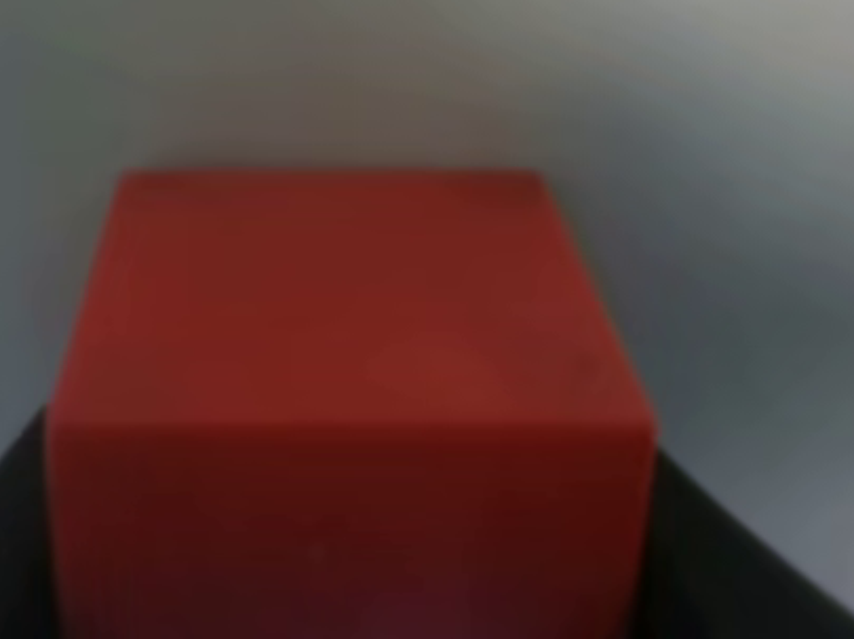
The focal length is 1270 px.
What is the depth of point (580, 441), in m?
0.088
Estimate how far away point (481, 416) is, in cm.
8.7
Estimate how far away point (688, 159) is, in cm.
12.4
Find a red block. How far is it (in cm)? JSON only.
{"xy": [348, 412], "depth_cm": 8.7}
